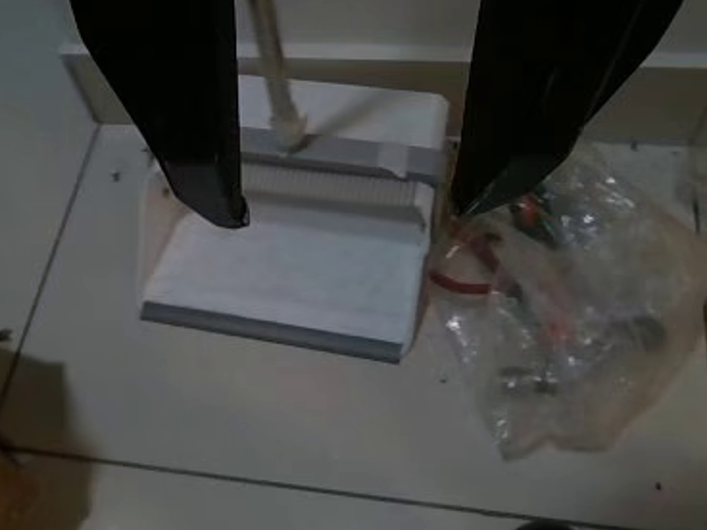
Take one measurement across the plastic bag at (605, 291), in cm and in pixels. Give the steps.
Physical size ≈ 19.5 cm
Edges: (466, 373), (698, 238)
Apparent size = √((698 - 466)² + (373 - 238)²) = 268 px
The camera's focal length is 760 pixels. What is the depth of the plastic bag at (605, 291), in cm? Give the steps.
Distance = focal length × physical size / apparent size = 760 × 19.5 / 268 = 55.3 cm
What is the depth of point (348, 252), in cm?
64.4
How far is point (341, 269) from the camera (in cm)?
64.0
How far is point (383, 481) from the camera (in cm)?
58.0
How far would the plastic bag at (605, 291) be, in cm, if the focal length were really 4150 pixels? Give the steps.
Distance = focal length × physical size / apparent size = 4150 × 19.5 / 268 = 302.0 cm
